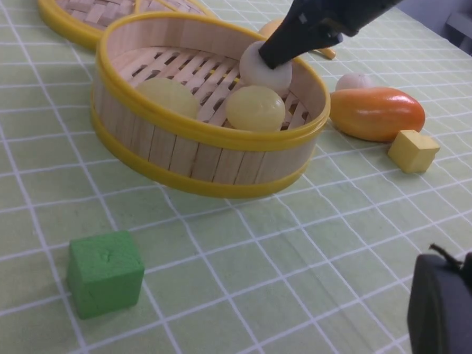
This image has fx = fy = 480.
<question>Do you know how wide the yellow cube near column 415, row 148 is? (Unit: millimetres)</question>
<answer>about 49 mm</answer>
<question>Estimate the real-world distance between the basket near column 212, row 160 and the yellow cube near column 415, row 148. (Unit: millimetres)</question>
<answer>about 246 mm</answer>
